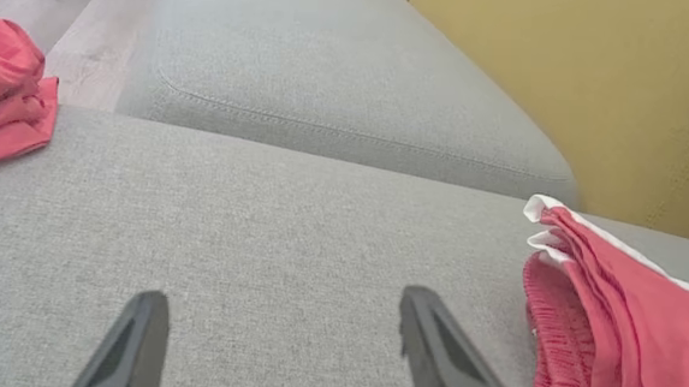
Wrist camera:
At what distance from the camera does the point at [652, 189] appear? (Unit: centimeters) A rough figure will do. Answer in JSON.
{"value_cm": 73}
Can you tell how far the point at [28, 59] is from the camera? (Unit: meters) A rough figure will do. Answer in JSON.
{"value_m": 0.34}
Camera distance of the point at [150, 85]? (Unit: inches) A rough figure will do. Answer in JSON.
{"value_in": 24}
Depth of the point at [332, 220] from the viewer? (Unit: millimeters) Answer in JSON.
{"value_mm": 366}
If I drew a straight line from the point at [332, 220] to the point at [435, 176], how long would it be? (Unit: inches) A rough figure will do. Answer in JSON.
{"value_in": 14}
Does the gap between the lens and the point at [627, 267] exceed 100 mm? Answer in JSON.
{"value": true}
